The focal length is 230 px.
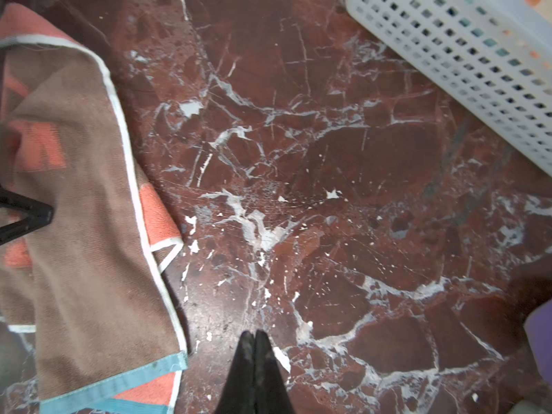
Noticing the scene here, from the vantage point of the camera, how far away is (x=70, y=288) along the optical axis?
187 millimetres

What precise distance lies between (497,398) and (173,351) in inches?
12.99

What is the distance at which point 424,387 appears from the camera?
25.2cm

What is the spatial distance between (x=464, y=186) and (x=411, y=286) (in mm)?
109

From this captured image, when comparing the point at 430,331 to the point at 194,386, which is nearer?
the point at 194,386

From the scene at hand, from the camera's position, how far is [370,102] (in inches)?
9.49

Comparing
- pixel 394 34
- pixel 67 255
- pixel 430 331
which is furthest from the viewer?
pixel 430 331

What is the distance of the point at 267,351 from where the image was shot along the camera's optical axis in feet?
0.260

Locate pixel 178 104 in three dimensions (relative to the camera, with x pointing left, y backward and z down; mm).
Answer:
(93, -213, -92)

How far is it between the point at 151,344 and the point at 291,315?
13.3cm

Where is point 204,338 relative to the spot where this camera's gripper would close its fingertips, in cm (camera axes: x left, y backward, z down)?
(5.8, -12.5, 6.8)

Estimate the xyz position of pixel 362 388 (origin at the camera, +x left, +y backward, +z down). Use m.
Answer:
(-0.085, -0.242, 0.169)

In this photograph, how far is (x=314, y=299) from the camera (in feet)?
0.768

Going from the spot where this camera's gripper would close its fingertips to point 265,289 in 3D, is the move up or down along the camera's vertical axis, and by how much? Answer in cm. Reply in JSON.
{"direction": "down", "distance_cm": 2.4}

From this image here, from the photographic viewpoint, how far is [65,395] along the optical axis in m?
0.189

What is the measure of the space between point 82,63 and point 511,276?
0.455m

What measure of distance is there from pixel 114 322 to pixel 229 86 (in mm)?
231

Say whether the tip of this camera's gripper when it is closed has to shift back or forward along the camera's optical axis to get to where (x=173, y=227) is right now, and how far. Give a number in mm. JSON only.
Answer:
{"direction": "forward", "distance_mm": 113}

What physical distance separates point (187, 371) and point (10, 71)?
0.990ft

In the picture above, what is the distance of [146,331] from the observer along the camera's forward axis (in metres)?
0.201

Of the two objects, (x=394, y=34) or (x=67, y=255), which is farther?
(x=394, y=34)

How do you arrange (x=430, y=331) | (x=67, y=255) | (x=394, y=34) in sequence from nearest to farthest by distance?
(x=67, y=255), (x=394, y=34), (x=430, y=331)

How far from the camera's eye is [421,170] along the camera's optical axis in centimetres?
24.9

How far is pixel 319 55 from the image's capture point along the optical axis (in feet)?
0.765

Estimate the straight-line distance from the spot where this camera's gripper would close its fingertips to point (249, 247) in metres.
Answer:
0.132

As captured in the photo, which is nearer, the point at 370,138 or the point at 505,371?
the point at 370,138

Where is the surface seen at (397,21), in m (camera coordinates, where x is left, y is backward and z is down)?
(-0.096, -0.200, -0.140)
